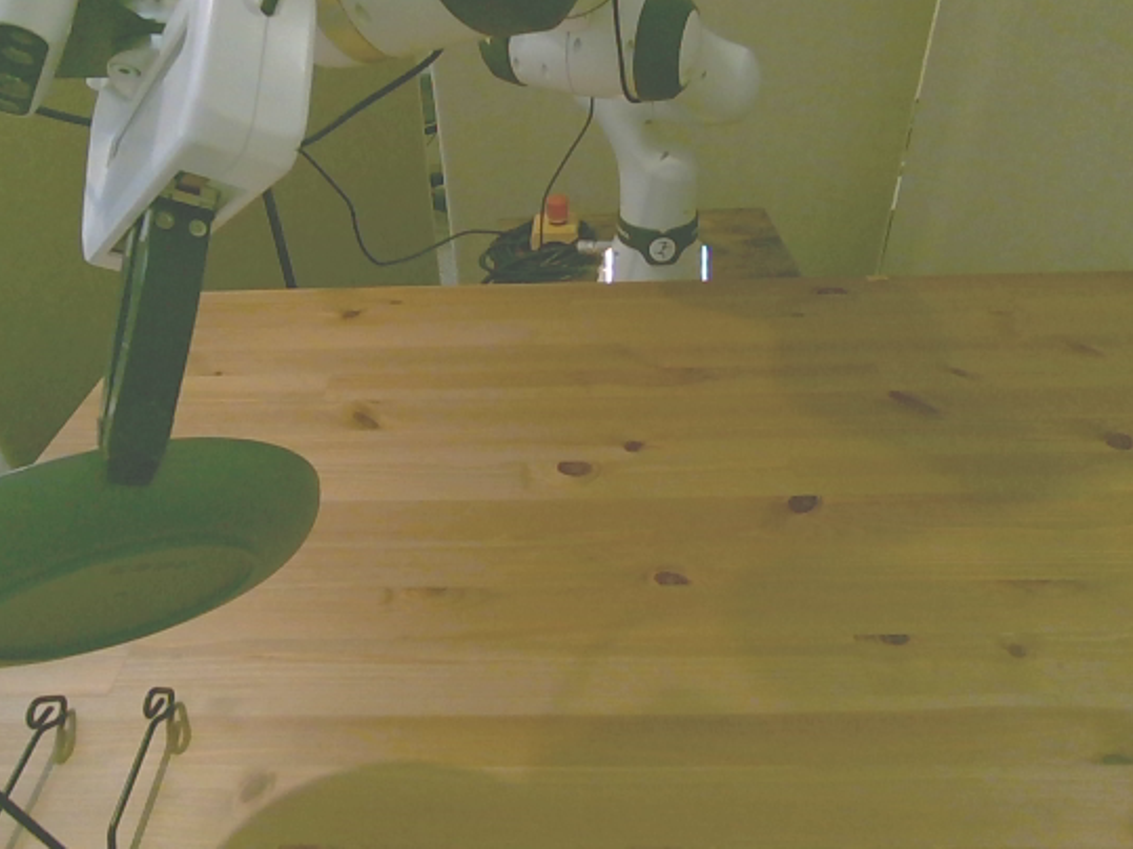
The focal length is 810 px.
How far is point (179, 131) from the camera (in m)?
0.24
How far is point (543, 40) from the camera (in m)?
0.75
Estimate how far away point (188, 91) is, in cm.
24.1
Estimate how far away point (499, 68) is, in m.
0.80
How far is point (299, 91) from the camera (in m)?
0.25
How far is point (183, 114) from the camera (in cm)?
24.1
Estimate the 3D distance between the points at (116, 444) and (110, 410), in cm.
1.2
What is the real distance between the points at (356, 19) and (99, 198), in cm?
14.7
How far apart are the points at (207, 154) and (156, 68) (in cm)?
9.0
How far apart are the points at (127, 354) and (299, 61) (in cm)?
12.4
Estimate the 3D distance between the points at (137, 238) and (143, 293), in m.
0.03
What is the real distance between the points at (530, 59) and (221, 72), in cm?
57.4
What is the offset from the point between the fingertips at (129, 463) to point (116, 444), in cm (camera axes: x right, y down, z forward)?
0.0, -0.8, -0.9
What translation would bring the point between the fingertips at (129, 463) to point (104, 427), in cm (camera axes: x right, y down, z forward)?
-0.6, -1.4, -0.6
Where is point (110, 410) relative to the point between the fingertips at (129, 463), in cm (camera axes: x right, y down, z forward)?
-0.2, -2.1, -1.0
